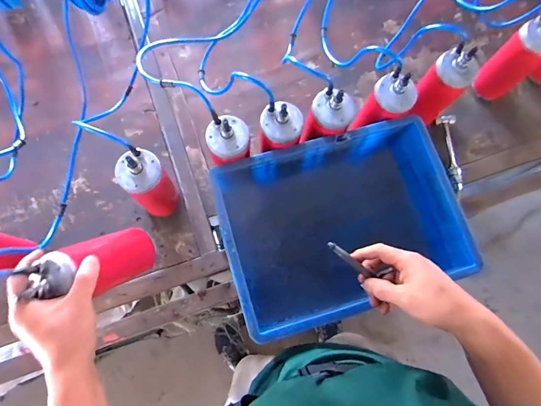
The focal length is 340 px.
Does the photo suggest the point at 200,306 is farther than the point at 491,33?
No

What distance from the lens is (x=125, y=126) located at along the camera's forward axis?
2.470ft

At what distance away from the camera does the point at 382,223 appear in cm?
78.0

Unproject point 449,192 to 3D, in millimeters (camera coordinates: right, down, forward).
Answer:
(309, -19, 604)

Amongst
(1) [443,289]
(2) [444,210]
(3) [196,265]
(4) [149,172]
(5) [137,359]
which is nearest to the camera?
(1) [443,289]

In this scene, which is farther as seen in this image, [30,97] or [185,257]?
[30,97]

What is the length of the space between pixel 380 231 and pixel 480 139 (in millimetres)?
315

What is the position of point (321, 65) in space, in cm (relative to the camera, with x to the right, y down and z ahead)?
(12.2, -33.0, 82.9)

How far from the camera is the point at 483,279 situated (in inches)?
64.02

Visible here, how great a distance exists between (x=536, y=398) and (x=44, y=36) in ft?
3.721

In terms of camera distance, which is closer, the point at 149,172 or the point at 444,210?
the point at 149,172

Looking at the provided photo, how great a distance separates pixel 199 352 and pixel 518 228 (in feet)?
4.718

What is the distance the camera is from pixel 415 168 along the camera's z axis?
677 millimetres

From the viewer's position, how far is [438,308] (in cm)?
42.2

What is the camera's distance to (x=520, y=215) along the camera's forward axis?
1.460 m

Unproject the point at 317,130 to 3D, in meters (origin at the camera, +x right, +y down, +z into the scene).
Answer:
(0.085, -0.131, 0.628)

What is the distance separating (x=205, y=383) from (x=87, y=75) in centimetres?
119.2

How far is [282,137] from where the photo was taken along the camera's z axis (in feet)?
1.918

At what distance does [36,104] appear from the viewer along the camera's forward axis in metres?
0.783

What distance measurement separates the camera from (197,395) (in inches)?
53.18

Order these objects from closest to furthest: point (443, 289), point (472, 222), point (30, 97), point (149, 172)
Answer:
1. point (443, 289)
2. point (149, 172)
3. point (30, 97)
4. point (472, 222)

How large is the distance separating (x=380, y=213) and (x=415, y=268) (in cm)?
33.9

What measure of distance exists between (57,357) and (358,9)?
0.925 m
